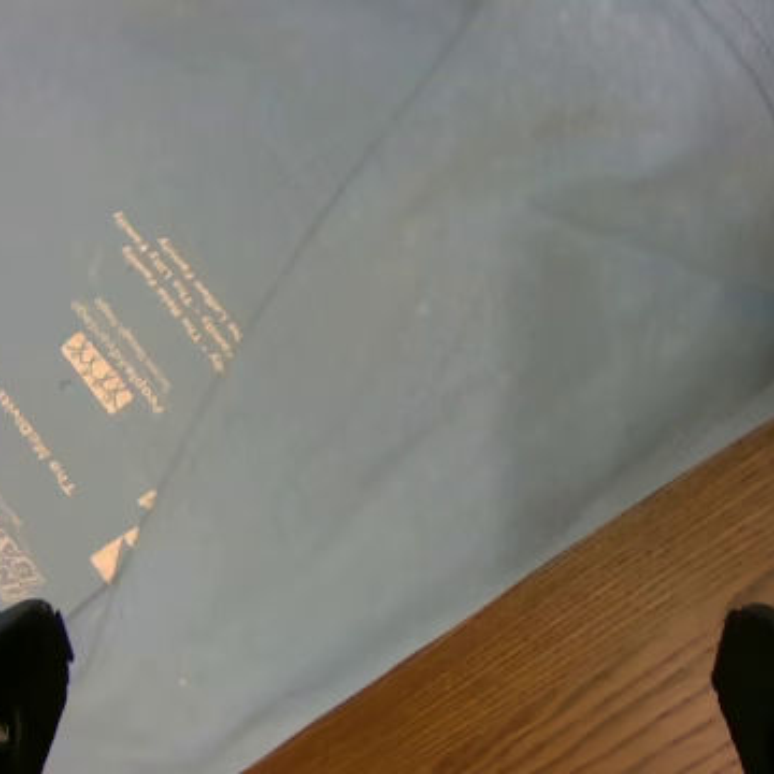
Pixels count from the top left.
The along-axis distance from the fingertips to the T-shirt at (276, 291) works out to 0.20 metres.
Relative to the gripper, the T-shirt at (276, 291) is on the left.
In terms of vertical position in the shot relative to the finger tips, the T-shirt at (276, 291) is further up.
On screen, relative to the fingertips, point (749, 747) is lower.
